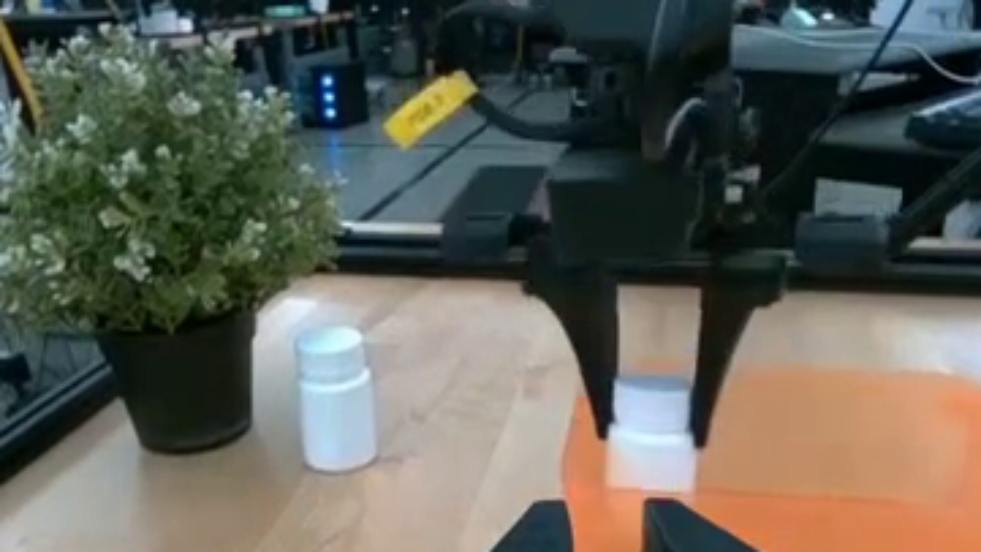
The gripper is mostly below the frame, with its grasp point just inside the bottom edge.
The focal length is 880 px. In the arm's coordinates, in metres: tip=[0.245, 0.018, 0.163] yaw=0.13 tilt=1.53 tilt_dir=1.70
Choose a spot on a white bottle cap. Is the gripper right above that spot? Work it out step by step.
White bottle cap: pixel (332, 346)
Where the gripper would land: below the picture
Offset right in the picture ≈ -0.106 m
Offset up in the picture ≈ 0.320 m
Picture right, in the arm's axes = (cos(yaw), sin(yaw)) = (cos(0.13), sin(0.13)) = (0.992, 0.130)
Picture up, in the arm's axes = (-sin(yaw), cos(yaw)) = (-0.130, 0.992)
Move = offset right × picture right + offset up × picture up = -0.106 × (0.992, 0.130) + 0.320 × (-0.130, 0.992) = (-0.147, 0.304) m
Goal = tip + move = (0.245, 0.018) + (-0.147, 0.304) = (0.098, 0.322) m
Distance to move = √((-0.147)² + 0.304²) = 0.338 m
Lined up (within 0.02 m)? 0.338 ≥ 0.02, so no
